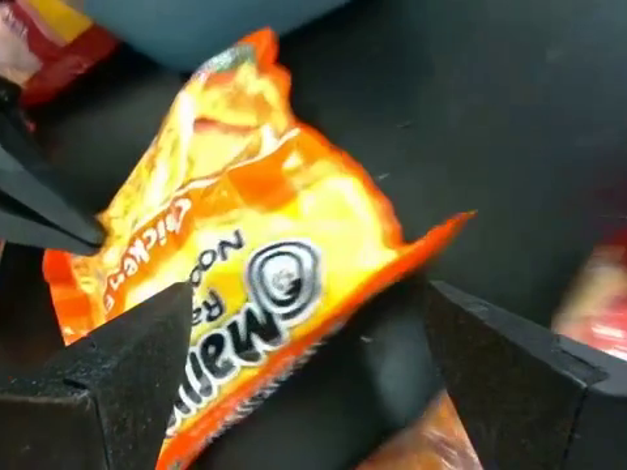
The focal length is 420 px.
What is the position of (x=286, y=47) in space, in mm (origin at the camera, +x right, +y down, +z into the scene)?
(-12, -80, 184)

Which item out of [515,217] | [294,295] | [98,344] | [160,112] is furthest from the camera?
[160,112]

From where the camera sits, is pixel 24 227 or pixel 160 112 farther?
pixel 160 112

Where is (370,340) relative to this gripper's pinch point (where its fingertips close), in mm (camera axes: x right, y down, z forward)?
(18, 17, 36)

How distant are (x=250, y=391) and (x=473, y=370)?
62 mm

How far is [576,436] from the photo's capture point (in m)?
0.064

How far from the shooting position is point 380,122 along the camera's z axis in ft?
0.532

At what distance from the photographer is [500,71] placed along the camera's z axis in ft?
0.501

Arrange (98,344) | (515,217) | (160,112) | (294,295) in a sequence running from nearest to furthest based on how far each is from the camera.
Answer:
(98,344), (294,295), (515,217), (160,112)

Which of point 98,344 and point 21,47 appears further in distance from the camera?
point 21,47

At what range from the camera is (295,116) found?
0.568ft

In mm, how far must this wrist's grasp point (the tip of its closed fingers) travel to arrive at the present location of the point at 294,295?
11

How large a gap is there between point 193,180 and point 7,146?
0.077m

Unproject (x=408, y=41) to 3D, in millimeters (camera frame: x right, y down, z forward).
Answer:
(36, -74, 166)

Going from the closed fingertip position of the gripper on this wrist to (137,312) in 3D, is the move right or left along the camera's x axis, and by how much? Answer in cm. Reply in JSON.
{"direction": "left", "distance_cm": 3.6}

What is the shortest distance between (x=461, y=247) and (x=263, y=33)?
0.330 feet

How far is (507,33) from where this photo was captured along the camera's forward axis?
0.155 metres

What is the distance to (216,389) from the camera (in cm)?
12.2

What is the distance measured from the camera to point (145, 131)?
0.198 m

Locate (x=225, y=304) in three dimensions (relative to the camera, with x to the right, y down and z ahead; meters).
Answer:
(-0.026, 0.021, 0.125)

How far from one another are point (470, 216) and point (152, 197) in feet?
0.359

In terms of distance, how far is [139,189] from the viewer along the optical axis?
0.158 metres

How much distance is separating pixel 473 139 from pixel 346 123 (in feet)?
0.150

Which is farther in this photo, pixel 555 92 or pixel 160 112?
pixel 160 112

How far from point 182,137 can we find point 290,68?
0.200 ft

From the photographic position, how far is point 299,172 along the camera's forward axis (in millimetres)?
126

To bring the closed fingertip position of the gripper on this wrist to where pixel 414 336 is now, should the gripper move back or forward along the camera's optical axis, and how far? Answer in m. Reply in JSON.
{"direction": "forward", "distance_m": 0.032}
